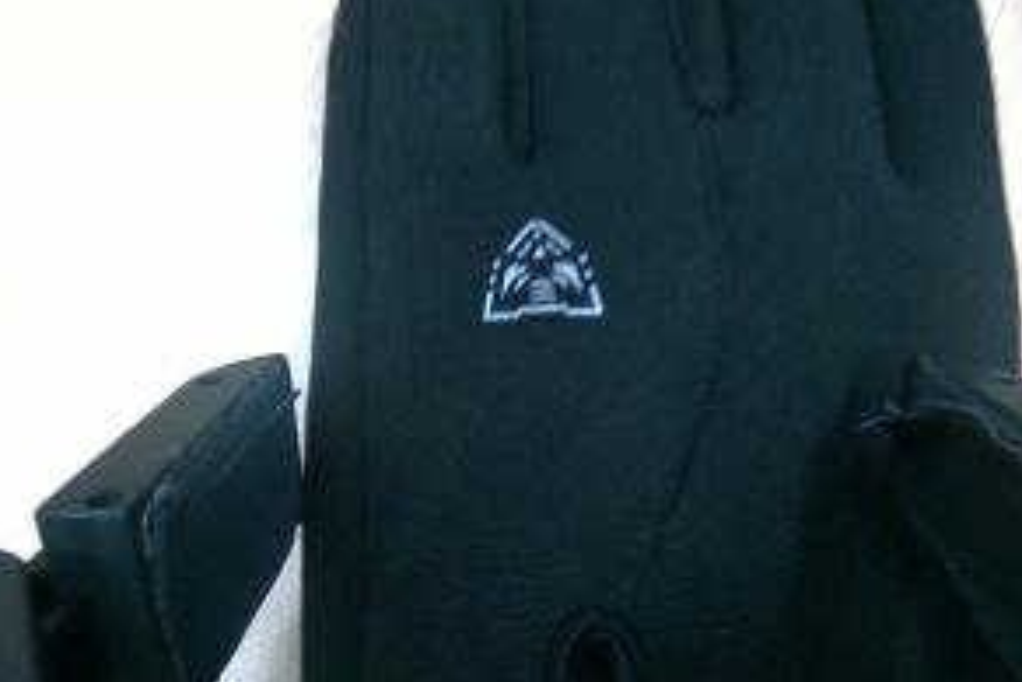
1. Give the horizontal direction the glove has to move in to be centred in the image.
left
2. I need to know whether the white triangular logo is too wide for fingers that open to 29 mm. Is it? (Y/N)
N
3. Looking through the camera, how would the white triangular logo at 540,278 have to move, left/right, up/down and forward/back, to end up at the glove at 666,225? I need it in millimetres.
20 mm right, then 9 mm up, then 6 mm forward
